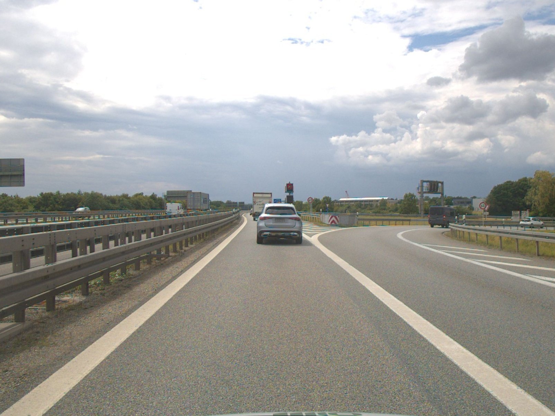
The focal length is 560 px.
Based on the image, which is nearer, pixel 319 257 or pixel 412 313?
pixel 412 313

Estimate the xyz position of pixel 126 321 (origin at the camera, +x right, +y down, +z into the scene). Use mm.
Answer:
(-1989, 1434, 7432)

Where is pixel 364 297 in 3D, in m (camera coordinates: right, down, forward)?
(1.47, 1.44, 9.43)

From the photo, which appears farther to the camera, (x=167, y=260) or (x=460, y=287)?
(x=167, y=260)

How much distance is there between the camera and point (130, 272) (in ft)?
43.3

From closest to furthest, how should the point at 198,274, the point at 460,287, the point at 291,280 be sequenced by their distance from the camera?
the point at 460,287
the point at 291,280
the point at 198,274

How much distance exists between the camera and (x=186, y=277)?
12.1 meters

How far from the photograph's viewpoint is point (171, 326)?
7.17m

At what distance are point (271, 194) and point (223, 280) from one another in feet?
172

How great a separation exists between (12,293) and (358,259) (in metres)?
11.1

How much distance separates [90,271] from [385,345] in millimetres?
5171

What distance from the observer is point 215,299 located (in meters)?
9.24

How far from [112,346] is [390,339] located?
3.12 metres

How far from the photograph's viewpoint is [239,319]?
7.58m

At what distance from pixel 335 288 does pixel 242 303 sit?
2413 millimetres

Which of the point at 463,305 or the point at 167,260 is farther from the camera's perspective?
the point at 167,260

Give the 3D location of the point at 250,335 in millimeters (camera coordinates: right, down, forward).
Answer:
(-319, 1451, 6714)

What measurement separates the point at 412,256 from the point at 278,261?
453 cm

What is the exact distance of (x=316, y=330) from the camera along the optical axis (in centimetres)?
689

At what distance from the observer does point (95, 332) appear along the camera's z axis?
6991mm

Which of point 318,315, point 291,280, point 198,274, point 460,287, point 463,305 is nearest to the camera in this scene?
point 318,315

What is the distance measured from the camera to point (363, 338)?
654cm

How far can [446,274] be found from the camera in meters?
12.6
